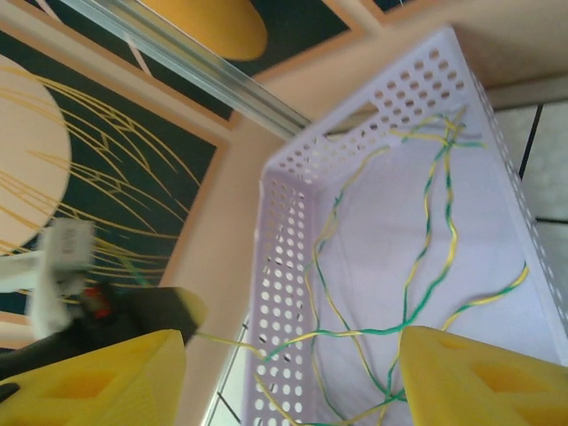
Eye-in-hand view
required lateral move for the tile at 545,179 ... right
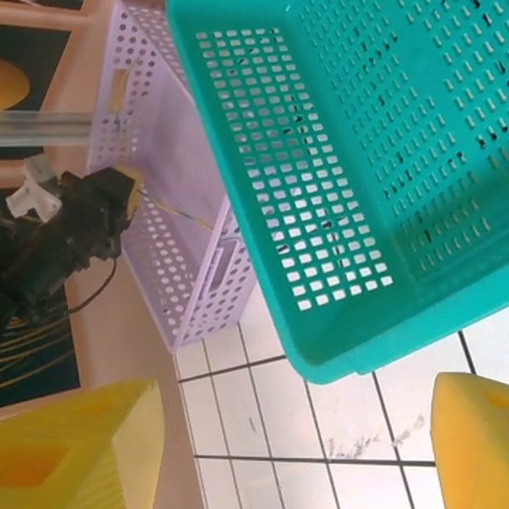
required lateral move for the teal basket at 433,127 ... right
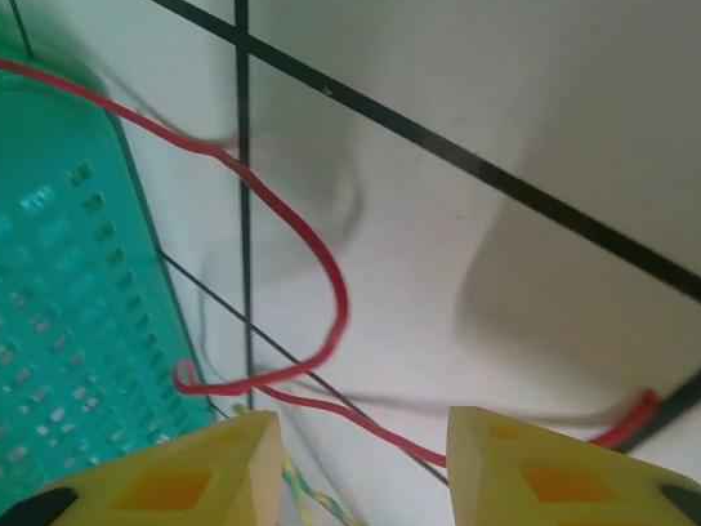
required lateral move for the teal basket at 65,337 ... left
